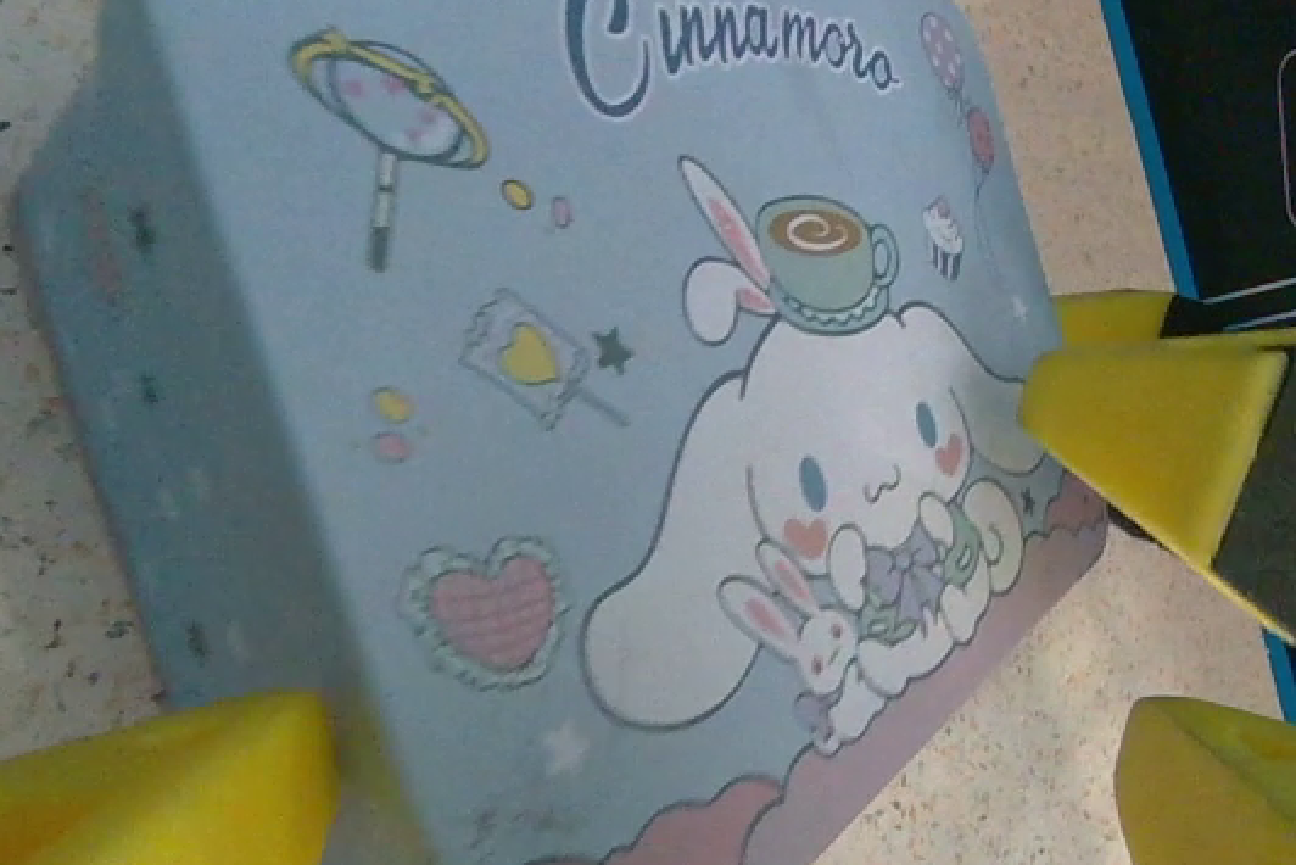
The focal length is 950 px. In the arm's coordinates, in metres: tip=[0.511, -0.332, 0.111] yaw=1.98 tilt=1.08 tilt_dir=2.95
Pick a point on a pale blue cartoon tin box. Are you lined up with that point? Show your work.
Pale blue cartoon tin box: at (546, 308)
Going straight down, the gripper lands at: (613, 739)
Offset right in the image ≈ -0.014 m
Offset up in the image ≈ 0.048 m
Image right, in the arm's axes = (cos(yaw), sin(yaw)) = (cos(1.98), sin(1.98)) = (-0.398, 0.917)
Image up, in the arm's axes = (-sin(yaw), cos(yaw)) = (-0.917, -0.398)
Move = offset right * image right + offset up * image up = -0.014 * (-0.398, 0.917) + 0.048 * (-0.917, -0.398) = (-0.038, -0.032) m
Target = tip + move = (0.511, -0.332) + (-0.038, -0.032) = (0.473, -0.364) m
Length of the move = sqrt((-0.038)^2 + (-0.032)^2) = 0.050 m
Lined up (within 0.02 m)? 0.050 >= 0.02, so no
